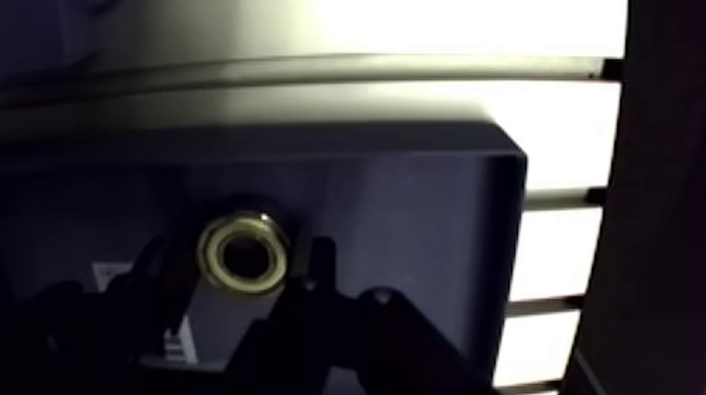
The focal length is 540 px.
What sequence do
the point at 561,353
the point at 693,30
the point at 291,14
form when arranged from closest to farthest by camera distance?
the point at 291,14
the point at 561,353
the point at 693,30

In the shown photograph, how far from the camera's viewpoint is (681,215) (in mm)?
1271

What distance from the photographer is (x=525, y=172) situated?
0.500 feet

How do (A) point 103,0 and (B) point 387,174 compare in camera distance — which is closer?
(A) point 103,0

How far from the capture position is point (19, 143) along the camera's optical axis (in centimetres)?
17.3

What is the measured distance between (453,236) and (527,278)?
41 millimetres

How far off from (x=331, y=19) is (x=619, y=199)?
125.9cm

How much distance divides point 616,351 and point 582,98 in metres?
1.553

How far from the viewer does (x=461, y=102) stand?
17.8cm

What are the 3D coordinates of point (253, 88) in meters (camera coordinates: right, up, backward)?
(-0.033, 0.036, -0.173)

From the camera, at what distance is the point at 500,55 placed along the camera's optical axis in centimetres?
17.6

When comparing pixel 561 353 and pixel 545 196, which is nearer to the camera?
pixel 545 196

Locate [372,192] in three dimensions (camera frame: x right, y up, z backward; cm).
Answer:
(0.6, 0.2, -18.4)

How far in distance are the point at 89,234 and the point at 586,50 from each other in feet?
0.628

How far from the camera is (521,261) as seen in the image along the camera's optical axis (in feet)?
0.671

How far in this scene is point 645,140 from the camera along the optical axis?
1.166m

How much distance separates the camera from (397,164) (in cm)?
18.0

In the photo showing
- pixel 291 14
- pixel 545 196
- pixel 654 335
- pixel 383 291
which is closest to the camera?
pixel 383 291

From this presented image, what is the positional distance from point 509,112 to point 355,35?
0.193 ft

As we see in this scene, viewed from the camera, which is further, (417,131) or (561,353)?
(561,353)

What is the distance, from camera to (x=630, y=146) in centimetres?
116.9

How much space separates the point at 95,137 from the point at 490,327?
0.158 meters

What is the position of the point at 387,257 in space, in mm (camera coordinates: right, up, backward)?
(12, -22, -195)
